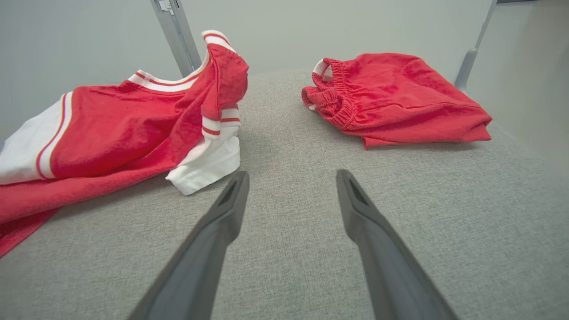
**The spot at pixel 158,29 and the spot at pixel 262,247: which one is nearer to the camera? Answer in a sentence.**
The spot at pixel 262,247 is in front.

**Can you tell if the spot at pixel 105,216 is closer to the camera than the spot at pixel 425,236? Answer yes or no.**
No.

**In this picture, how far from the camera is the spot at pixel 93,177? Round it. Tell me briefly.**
Maybe 20 cm.

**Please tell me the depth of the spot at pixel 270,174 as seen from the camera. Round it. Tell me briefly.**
22 cm or so.

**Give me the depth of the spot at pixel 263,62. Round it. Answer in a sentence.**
That's 69 cm.

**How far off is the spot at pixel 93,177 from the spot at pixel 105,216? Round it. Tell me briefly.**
roughly 4 cm

